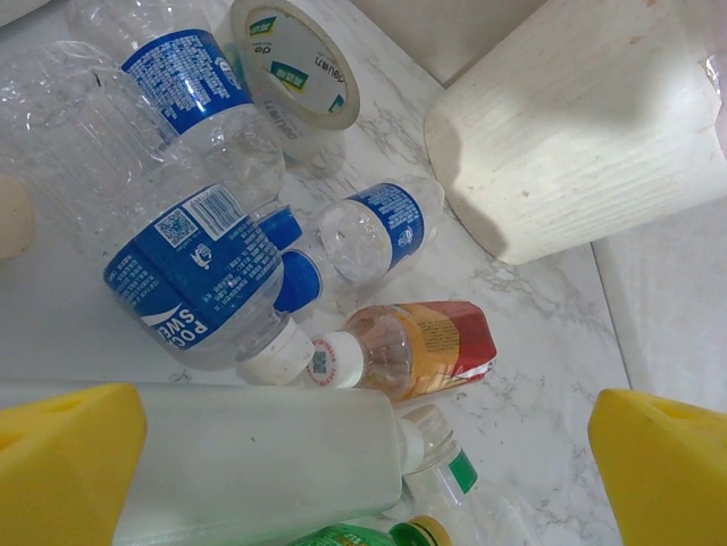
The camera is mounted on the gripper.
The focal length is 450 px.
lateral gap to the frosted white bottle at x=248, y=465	Left 1.7 inches
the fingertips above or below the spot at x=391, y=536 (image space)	Above
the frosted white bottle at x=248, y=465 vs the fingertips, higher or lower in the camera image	Lower
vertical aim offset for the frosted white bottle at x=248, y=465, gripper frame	Down 2.5 inches
